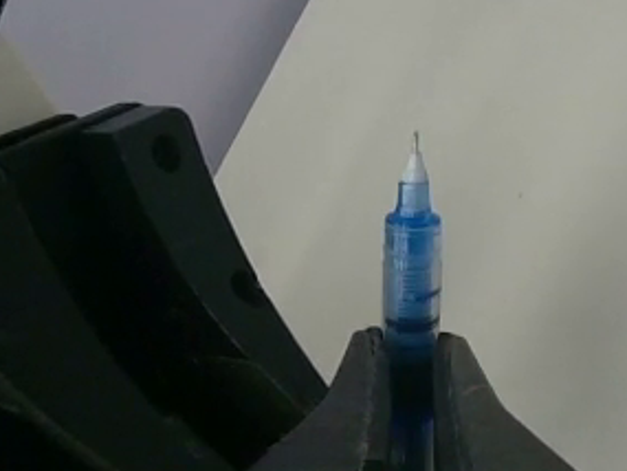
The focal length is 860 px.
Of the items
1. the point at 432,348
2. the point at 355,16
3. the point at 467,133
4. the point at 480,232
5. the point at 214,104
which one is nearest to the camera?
the point at 432,348

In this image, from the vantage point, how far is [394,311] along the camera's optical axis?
0.458ft

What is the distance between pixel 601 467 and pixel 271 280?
295 mm

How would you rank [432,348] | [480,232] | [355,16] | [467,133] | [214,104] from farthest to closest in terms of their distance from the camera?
[214,104], [355,16], [467,133], [480,232], [432,348]

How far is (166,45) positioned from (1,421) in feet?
1.972

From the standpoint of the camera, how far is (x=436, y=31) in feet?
2.013

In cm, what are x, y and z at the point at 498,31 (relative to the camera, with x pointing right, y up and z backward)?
(12.5, 13.7, -57.0)

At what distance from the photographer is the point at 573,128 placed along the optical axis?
1.623 ft

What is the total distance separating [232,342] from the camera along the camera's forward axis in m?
0.171

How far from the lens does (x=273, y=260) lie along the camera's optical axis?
0.638m

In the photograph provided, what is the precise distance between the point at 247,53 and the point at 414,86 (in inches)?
8.36

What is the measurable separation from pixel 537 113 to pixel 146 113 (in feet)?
1.251

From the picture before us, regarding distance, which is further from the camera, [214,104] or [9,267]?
[214,104]

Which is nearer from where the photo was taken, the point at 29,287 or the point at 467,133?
the point at 29,287

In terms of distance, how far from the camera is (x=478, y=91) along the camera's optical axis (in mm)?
561

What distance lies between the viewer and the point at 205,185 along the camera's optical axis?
0.183m

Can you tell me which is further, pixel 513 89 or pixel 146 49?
pixel 146 49

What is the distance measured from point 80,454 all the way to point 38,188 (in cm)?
5.0

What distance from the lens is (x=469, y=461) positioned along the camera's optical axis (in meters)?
0.089

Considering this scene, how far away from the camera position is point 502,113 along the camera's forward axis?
53.8 cm

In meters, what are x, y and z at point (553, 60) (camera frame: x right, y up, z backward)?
(0.150, 0.110, -0.527)

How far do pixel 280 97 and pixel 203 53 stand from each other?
8.0 cm

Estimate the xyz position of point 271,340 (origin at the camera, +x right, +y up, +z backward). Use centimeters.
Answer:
(-0.8, -2.1, -17.7)
